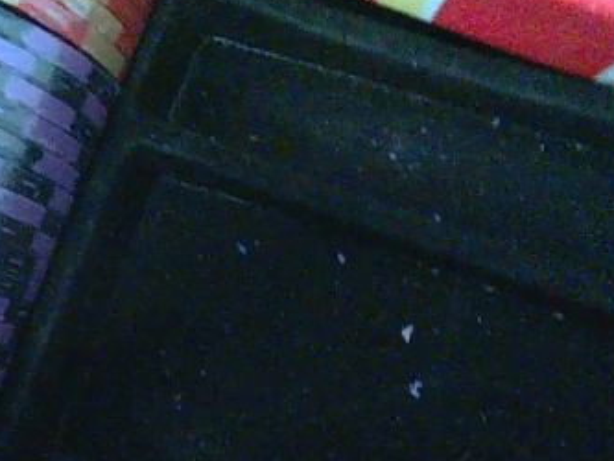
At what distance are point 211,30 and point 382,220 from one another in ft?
0.138

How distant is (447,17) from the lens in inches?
4.03

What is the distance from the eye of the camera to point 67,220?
0.339ft

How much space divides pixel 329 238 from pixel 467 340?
0.084ft

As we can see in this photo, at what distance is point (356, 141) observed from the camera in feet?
0.381

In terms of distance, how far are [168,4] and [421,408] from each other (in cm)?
7.1

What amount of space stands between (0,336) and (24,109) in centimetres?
3.1

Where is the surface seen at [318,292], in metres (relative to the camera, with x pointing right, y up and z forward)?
(0.001, -0.010, 0.114)

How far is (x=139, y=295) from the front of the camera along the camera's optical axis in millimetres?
115

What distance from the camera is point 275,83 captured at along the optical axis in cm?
11.8

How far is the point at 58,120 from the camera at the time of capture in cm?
9.6

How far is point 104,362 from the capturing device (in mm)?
114

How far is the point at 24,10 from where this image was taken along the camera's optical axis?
0.297 ft

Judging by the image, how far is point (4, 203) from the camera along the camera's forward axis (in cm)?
9.2

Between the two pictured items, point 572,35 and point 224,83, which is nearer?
point 572,35

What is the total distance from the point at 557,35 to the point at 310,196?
0.038 m

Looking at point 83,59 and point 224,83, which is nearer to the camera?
point 83,59

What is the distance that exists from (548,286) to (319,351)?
3.4 cm

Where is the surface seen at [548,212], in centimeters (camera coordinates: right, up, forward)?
(3.5, 0.2, 11.2)

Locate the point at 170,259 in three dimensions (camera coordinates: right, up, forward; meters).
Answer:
(-0.022, -0.005, 0.116)
